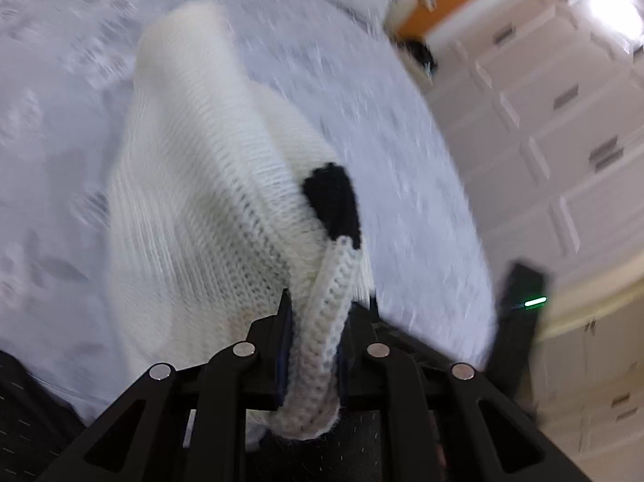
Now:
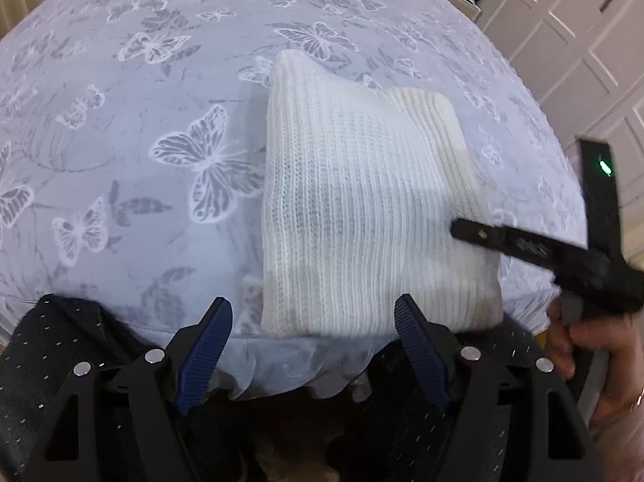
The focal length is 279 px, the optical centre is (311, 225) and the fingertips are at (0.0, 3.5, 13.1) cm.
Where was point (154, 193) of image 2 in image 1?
[72, 258]
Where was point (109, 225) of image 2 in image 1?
[26, 282]
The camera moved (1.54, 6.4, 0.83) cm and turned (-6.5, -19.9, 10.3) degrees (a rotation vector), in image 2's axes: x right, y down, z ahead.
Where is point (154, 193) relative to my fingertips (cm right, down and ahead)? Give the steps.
In image 1: (72, 258)
Lens distortion: too large to triangulate
Depth by eye: about 22.4 cm
Right of the camera: about -14.3 cm
Down from the camera: about -2.9 cm
From the fingertips = (right, down, depth) - fingertips = (-14.3, -2.9, 22.4) - (0.0, 3.5, 13.1) = (-14.3, -6.4, 9.3) cm
Between the fingers? no
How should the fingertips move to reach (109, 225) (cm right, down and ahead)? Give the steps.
In image 1: (26, 282)
Lens distortion: too large to triangulate
Depth by eye: about 20.1 cm
Right of the camera: about -18.0 cm
Down from the camera: about 0.0 cm
From the fingertips = (right, down, depth) - fingertips = (-18.0, 0.0, 20.1) - (0.0, 3.5, 13.1) = (-18.0, -3.5, 7.0) cm
Between the fingers? no
